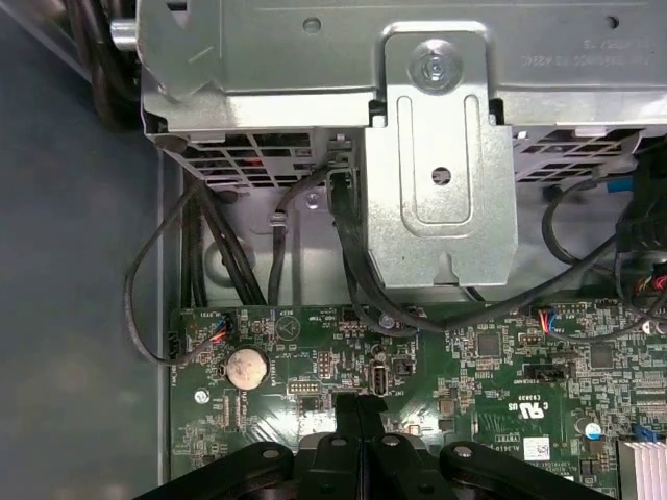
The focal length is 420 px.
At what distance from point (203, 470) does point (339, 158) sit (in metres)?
0.115

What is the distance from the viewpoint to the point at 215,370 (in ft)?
0.686

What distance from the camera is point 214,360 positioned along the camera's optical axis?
8.24 inches

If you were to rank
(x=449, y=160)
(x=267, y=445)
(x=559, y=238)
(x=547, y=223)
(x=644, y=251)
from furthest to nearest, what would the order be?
(x=559, y=238), (x=547, y=223), (x=644, y=251), (x=449, y=160), (x=267, y=445)

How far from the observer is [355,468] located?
98mm

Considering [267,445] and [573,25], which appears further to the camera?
[573,25]

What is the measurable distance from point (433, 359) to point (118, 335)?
14.6 centimetres

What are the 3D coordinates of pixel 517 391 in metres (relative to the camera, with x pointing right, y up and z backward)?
(0.095, -0.069, -0.209)

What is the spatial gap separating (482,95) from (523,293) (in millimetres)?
111

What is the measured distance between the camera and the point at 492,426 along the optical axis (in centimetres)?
20.8

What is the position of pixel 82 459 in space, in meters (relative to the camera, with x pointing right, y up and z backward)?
(-0.085, -0.070, -0.140)

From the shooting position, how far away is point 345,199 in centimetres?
14.9

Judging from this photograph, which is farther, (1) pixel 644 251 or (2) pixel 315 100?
(1) pixel 644 251

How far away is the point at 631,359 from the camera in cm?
21.0

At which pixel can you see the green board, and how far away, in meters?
(490, 354), 0.210 meters

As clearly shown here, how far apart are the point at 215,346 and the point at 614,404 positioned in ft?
0.674

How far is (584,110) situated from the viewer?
13.8 centimetres

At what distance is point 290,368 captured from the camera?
20.9 centimetres
